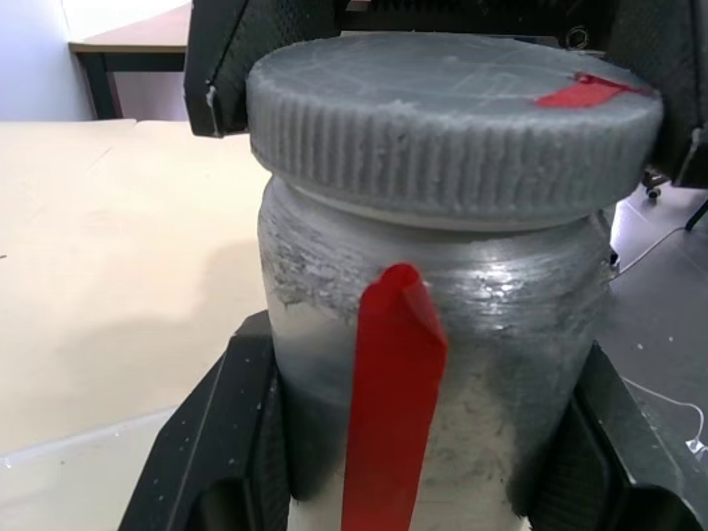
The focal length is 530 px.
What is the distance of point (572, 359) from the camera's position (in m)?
0.062

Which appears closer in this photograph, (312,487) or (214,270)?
(312,487)

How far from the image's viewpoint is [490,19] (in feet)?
0.368

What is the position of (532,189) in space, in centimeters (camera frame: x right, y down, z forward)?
(1.7, -0.8, 5.2)

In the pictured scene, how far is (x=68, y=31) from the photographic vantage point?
1008 mm

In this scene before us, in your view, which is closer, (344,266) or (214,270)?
(344,266)

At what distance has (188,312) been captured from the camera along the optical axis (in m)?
0.323

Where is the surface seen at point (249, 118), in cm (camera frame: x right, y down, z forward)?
(-1.3, -1.8, 6.5)

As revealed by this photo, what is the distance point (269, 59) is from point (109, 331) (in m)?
0.280

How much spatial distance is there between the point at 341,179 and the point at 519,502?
0.052 m

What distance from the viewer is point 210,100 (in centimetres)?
6.2

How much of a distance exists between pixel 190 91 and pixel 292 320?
0.029 metres

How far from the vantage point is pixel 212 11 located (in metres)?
0.064

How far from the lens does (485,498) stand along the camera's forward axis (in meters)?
0.067

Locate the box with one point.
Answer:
(27, 514)

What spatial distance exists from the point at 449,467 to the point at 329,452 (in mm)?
16

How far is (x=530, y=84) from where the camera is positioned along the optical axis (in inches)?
2.39
